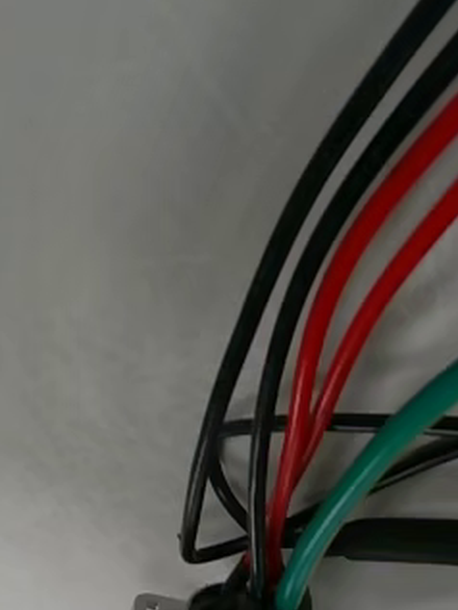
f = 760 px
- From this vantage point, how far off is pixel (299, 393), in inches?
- About 3.4 inches from the camera.
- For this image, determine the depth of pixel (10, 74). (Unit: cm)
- Roughly 9.1 centimeters from the viewpoint.
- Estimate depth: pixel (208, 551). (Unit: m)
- It's 0.115 meters away.
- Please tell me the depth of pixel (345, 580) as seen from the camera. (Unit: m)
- Depth: 0.112 meters.
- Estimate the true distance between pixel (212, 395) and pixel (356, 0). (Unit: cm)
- 4.9 centimeters or so.
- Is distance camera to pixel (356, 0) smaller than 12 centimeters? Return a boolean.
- True
